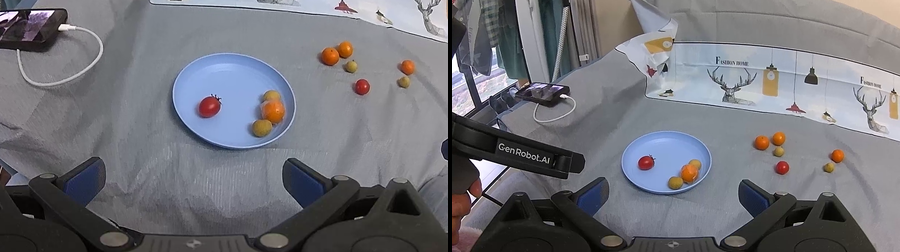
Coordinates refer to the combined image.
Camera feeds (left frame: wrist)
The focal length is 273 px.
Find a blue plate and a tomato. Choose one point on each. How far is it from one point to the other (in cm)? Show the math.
Blue plate: pixel (226, 73), depth ≈ 47.5 cm
Tomato: pixel (209, 106), depth ≈ 40.4 cm
Gap in the image plane ≈ 6.3 cm
Depth gap = 47.5 - 40.4 = 7.1 cm
Straight-line distance = √(gap in the image plane² + depth gap²) = √(6.3² + 7.1²) = 9.5 cm
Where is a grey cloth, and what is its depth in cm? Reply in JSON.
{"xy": [138, 179], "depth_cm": 34.4}
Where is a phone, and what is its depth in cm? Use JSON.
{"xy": [17, 29], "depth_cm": 28.6}
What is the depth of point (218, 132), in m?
0.40
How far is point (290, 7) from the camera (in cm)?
65.1
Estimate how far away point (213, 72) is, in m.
0.47
